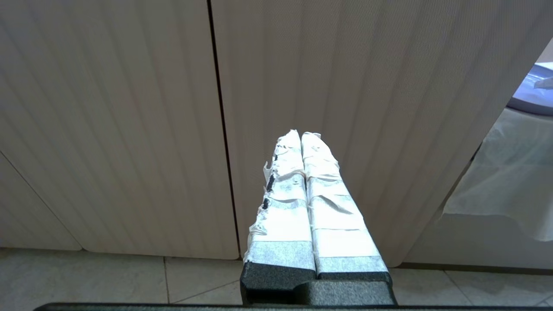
Depth of point <394, 23> from the viewer?
About 330 millimeters.

How far does the camera sit from point <251, 142>?
About 460 millimeters.

What distance separates point <299, 100> from the camera?
About 404 millimeters.

What's the distance from my viewpoint to point <197, 66>?
About 372 millimeters.

Point <251, 142> is how far from point <202, 139>?
About 80 millimeters.

Tell me the distance from the viewpoint to point <473, 166>.
About 503 millimeters.

